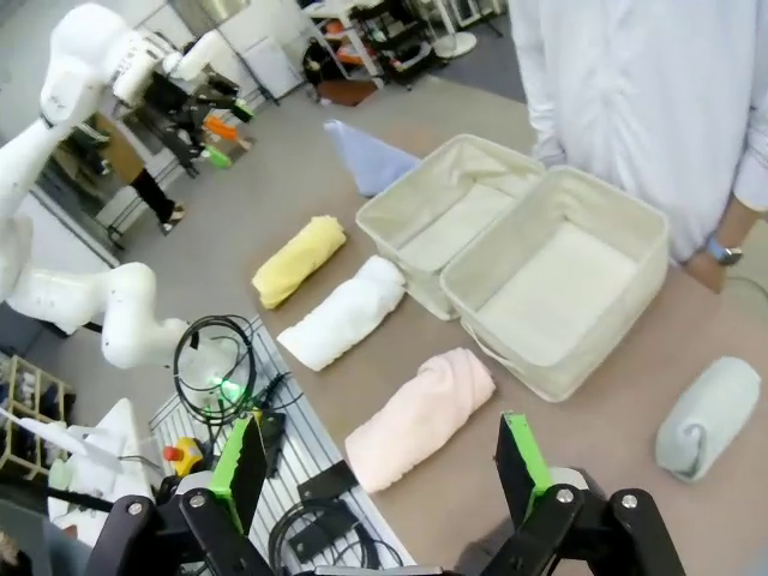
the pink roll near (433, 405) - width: 100 mm
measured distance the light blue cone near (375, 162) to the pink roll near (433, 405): 556 mm
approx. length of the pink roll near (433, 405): 236 mm
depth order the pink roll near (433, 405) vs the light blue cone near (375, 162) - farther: The light blue cone
